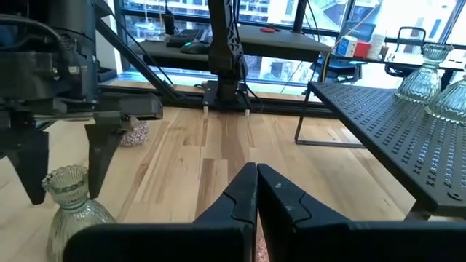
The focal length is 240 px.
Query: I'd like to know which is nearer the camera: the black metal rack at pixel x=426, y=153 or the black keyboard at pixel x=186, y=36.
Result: the black metal rack
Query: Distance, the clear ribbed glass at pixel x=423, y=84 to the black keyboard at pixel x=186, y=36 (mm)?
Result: 927 mm
